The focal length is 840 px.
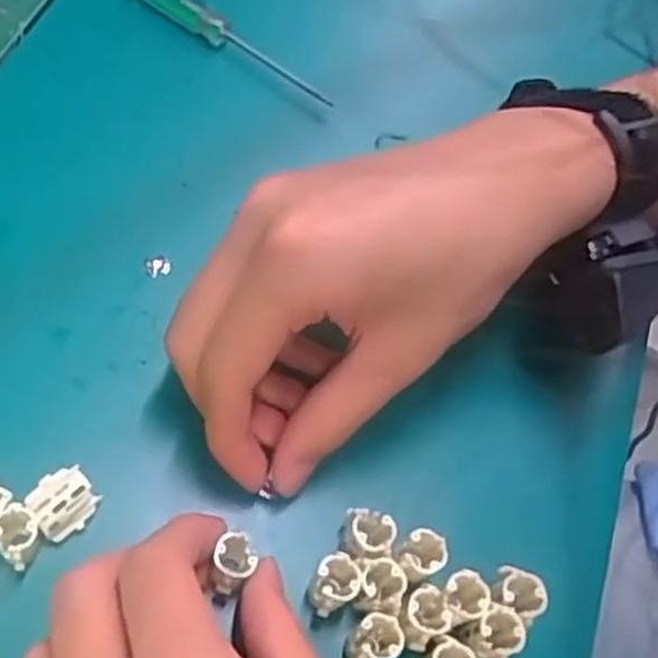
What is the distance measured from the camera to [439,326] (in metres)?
0.275

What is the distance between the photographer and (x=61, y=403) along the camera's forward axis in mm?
304

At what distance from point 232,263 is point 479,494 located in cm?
14.8

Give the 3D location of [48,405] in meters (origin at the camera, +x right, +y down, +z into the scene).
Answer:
(-0.104, 0.029, 0.302)

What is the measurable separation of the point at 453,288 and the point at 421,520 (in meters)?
0.110

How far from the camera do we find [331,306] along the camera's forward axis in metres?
0.255

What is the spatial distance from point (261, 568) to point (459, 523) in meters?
0.097

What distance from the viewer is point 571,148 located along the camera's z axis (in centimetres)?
29.9

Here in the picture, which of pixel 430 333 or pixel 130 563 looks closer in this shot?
pixel 130 563

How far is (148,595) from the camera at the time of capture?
8.88 inches

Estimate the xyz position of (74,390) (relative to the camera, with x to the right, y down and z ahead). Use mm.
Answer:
(-95, 23, 305)

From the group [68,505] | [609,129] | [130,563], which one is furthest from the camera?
[609,129]

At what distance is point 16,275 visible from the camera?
32.1cm

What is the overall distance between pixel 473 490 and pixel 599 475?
4.7 centimetres

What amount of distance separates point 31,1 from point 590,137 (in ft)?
0.859

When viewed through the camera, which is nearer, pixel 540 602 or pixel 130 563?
pixel 130 563

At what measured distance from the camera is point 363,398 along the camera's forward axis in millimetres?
280

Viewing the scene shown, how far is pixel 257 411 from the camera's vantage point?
0.300 metres

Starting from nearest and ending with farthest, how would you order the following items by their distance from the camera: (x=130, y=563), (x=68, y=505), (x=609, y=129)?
1. (x=130, y=563)
2. (x=68, y=505)
3. (x=609, y=129)

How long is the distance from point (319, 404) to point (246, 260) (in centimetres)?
5.7

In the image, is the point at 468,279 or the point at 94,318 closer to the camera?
the point at 468,279

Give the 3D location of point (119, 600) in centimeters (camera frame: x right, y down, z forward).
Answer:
(-5.7, 7.4, 22.5)

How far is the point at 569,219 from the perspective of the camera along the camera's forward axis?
0.295 m
